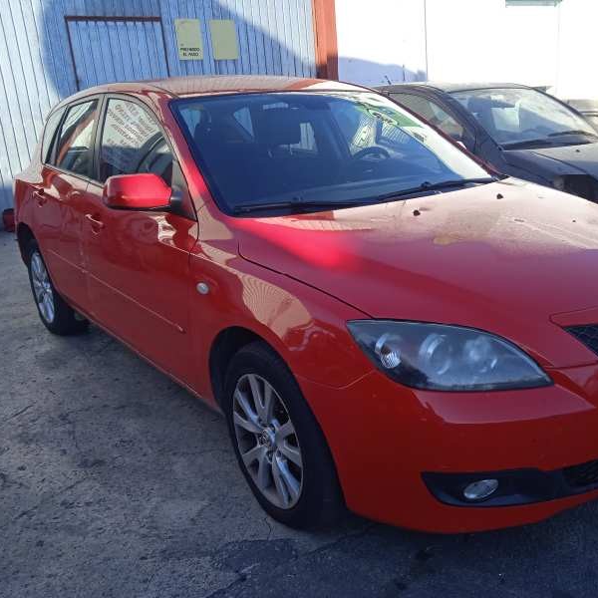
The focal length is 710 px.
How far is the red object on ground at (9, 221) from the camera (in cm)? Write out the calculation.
Edges: (7, 208), (9, 232)
True span ≈ 30.2 cm
Span in pixels = √((9 − 7)² + (232 − 208)²) = 24 px
Depth = focal length × true span ÷ span in pixels = 710 × 30.2 ÷ 24 = 893.4 cm
